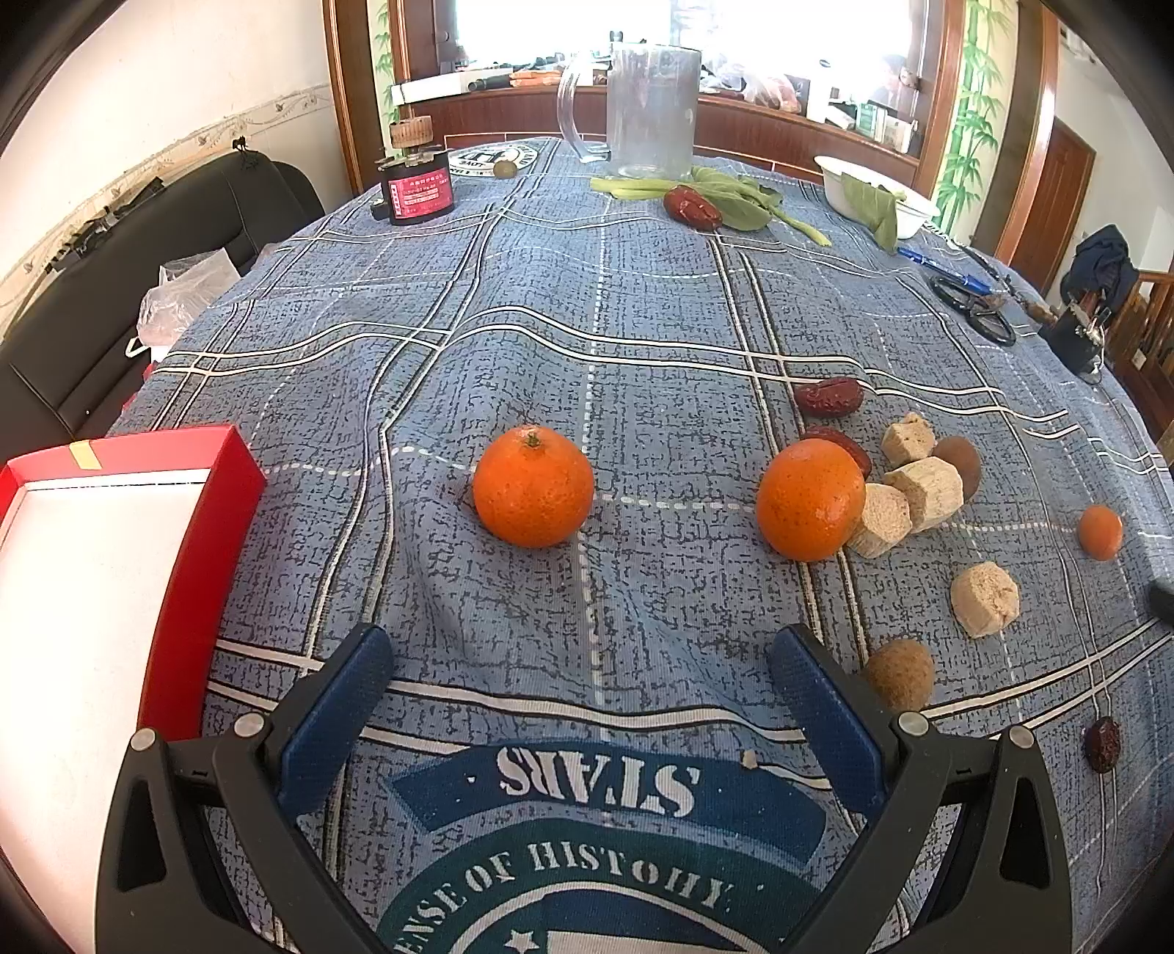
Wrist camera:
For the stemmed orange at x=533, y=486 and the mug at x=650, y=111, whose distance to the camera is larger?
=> The mug.
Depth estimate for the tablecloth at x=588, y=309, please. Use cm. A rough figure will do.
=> Around 20 cm.
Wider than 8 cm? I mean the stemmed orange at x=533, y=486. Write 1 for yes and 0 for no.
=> 0
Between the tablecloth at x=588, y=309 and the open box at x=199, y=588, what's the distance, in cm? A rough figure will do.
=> Around 20 cm.
